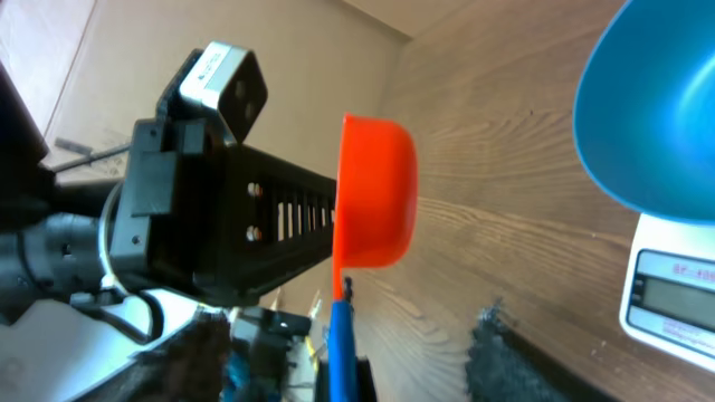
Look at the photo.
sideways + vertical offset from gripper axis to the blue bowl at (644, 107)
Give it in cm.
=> Shift 19 centimetres to the right and 3 centimetres up.
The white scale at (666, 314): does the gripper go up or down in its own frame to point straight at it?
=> Shift down.
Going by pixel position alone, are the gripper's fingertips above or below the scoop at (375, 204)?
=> The gripper's fingertips appear below the scoop at (375, 204) in the 2D image.
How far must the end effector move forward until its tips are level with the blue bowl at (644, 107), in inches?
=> 7 inches ahead.
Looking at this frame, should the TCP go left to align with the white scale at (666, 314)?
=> no
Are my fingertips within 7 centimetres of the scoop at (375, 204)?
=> yes
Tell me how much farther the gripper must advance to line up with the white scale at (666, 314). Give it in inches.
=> It's 4 inches.
